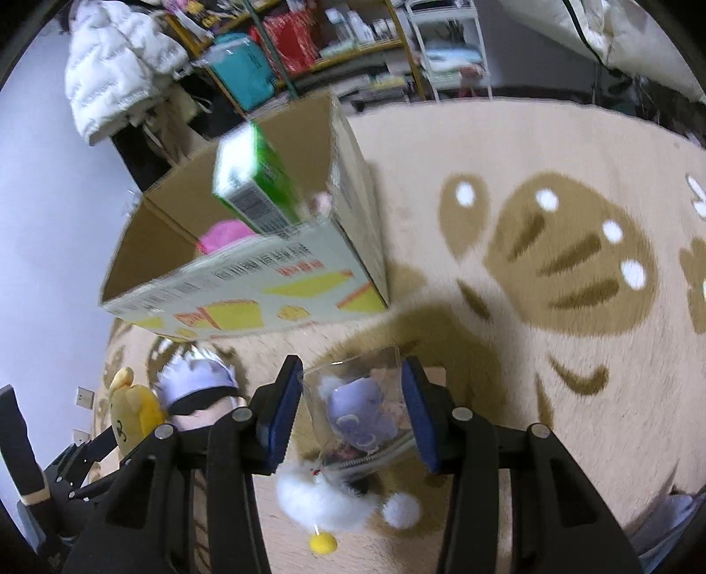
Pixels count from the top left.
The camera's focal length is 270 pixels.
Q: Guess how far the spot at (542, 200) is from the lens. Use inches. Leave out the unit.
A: 7.3
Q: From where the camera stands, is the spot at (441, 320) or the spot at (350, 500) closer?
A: spot at (350, 500)
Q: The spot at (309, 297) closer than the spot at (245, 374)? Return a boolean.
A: true
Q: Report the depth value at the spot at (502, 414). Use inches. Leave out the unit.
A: 5.5
